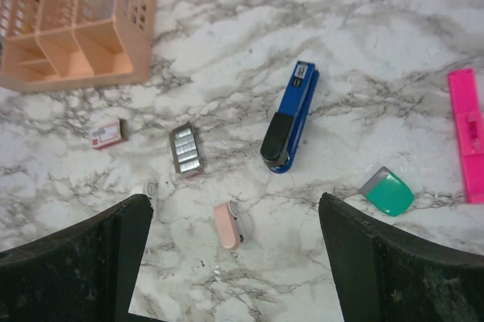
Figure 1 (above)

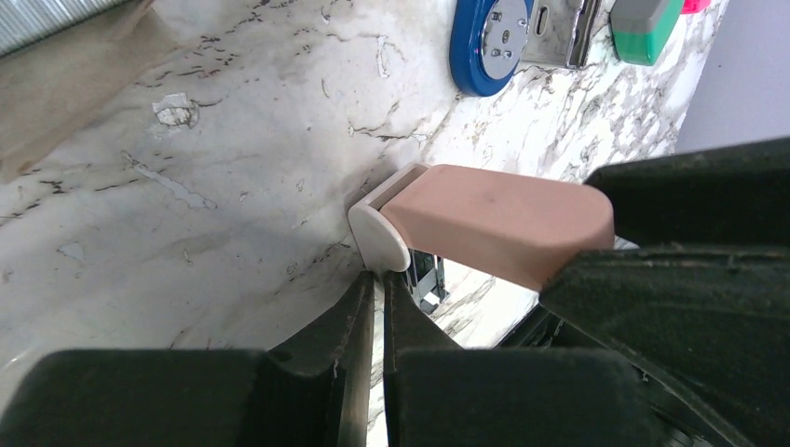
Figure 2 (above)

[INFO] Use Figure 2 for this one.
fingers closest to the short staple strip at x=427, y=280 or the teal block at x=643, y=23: short staple strip
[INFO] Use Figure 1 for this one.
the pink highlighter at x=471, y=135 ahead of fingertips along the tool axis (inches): 6.0
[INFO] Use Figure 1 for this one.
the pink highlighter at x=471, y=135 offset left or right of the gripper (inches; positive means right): 10.3
